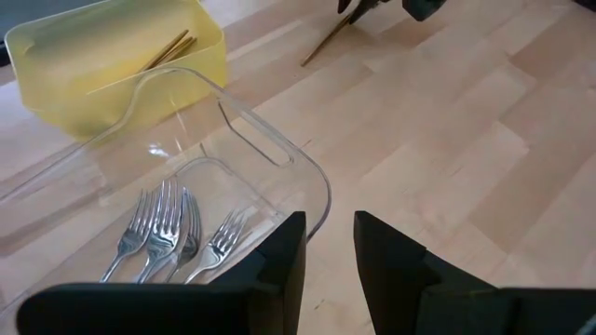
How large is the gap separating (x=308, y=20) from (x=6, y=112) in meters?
0.375

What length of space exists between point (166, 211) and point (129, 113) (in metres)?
0.111

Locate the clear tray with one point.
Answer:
(278,159)

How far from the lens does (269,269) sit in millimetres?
64

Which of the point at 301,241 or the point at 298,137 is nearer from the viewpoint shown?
the point at 301,241

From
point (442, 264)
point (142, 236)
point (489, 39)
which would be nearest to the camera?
point (442, 264)

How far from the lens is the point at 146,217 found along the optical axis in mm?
276

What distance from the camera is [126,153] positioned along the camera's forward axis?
30.9 cm

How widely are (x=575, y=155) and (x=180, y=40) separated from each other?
0.480m

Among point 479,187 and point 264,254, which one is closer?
point 264,254

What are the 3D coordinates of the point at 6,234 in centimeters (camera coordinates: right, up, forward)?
(-26.1, -5.6, 26.6)

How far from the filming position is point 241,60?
0.376 meters

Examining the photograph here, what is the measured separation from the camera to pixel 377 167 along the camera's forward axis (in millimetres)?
311

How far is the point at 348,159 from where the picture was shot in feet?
1.032

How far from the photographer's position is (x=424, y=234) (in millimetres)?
279

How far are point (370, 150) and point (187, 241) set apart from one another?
0.660 feet

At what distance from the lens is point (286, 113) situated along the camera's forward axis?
341 mm

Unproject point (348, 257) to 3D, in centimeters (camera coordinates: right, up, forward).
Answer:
(4.2, -7.7, 26.7)
